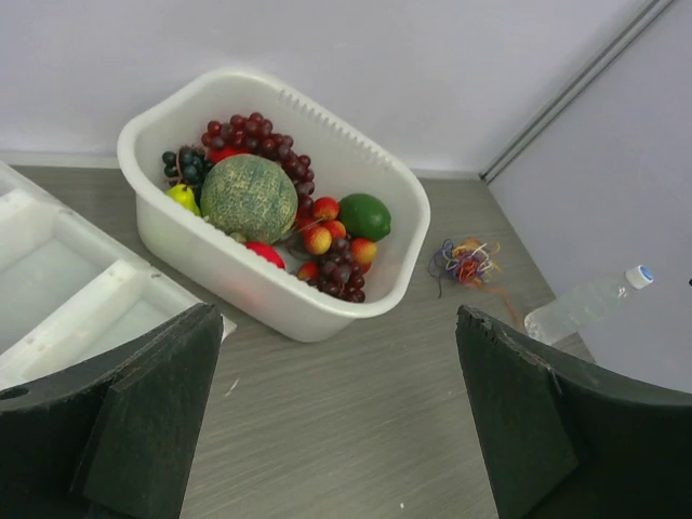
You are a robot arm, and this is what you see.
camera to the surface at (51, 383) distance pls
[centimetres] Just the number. 7.9
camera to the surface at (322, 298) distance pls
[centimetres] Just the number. 41.8
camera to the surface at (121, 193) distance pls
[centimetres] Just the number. 55.6
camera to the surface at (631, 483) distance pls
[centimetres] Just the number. 6.3
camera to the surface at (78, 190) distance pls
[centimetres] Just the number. 53.2
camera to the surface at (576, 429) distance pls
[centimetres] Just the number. 7.3
